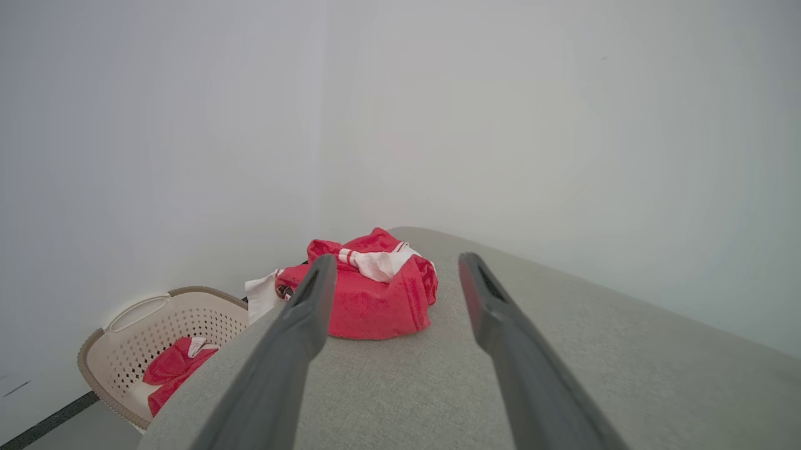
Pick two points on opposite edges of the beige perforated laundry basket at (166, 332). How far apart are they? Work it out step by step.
Actual span: about 25.7 cm
Endpoints: (101, 399), (210, 288)
Apparent span = sqrt((210 - 101)^2 + (399 - 288)^2) = 156 px
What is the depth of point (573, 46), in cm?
52.4
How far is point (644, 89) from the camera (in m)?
0.506
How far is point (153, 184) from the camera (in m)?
0.513
